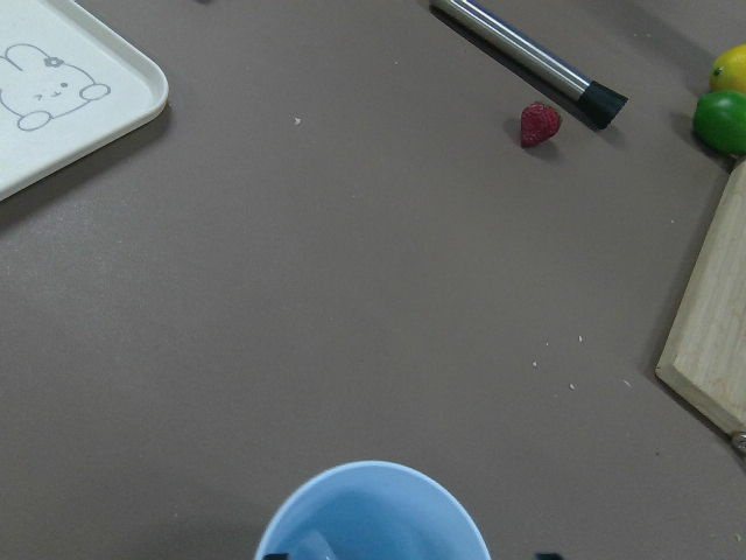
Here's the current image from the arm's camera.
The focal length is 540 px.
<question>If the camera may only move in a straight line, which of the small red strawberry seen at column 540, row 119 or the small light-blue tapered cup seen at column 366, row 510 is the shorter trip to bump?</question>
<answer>The small light-blue tapered cup</answer>
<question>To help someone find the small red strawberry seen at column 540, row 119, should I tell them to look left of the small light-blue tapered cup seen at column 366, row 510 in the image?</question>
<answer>No</answer>
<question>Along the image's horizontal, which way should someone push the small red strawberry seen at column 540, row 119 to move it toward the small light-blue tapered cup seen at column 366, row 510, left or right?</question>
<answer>Left</answer>
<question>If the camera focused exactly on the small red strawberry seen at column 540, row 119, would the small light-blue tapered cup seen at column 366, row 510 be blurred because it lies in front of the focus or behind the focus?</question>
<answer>In front of the focus</answer>
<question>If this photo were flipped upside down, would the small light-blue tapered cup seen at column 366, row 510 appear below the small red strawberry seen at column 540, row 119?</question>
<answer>No</answer>
